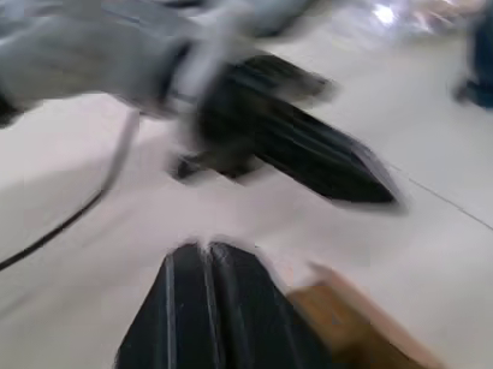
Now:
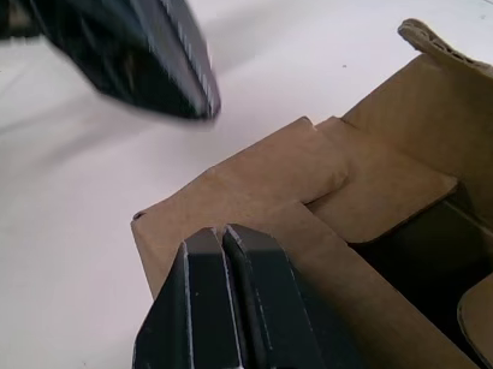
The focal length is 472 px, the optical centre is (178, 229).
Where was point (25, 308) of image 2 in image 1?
out of view
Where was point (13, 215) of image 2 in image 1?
[76, 337]
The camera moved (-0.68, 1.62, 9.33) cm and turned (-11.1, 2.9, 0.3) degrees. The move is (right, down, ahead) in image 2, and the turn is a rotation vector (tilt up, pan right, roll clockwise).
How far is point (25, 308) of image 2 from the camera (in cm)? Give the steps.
In image 1: out of view, so can't triangulate
Estimated depth: about 17.2 cm
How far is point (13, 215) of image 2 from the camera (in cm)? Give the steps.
In image 1: (76, 337)
Lens distortion: small
Corrected for the turn = (76, 337) rotated by (11.1, -2.9, -0.3) degrees = (54, 245)
Parallax in x = 54 - 13 = 41 px
Pixels from centre = 54 - 178 = -124 px
Depth = (focal length * move right - pixels from centre * move ahead) / parallax = (472 * (-0.68) - (-124) * 9.33) / 41 = (-320.96 - (-1156.92)) / 41 = 835.96 / 41 = 20.4 cm
